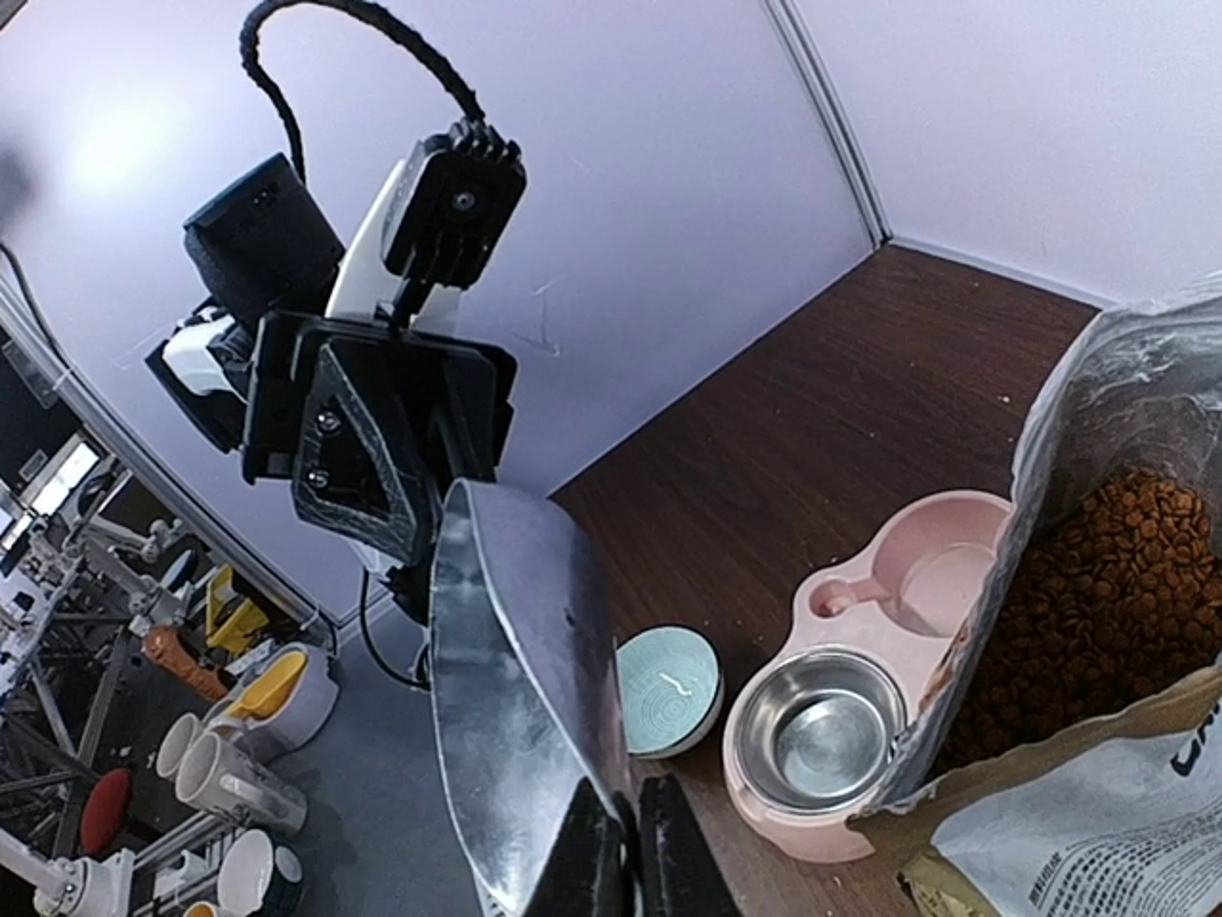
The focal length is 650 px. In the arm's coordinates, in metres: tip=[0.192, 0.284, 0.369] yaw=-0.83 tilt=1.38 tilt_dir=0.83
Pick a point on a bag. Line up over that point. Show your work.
Bag: pixel (1096, 820)
Spot straight below the gripper: (631, 801)
Offset right in the picture ≈ 0.088 m
Offset up in the picture ≈ 0.000 m
Picture right, in the arm's axes = (cos(yaw), sin(yaw)) = (cos(-0.83), sin(-0.83)) = (0.675, -0.738)
Picture up, in the arm's axes = (-sin(yaw), cos(yaw)) = (0.738, 0.675)
Move = offset right × picture right + offset up × picture up = 0.088 × (0.675, -0.738) + 0.000 × (0.738, 0.675) = (0.059, -0.065) m
Target = tip + move = (0.192, 0.284) + (0.059, -0.065) = (0.251, 0.219) m
Length of the move = √(0.059² + (-0.065)²) = 0.088 m
Already lined up (within 0.02 m)? 0.088 ≥ 0.02, so no
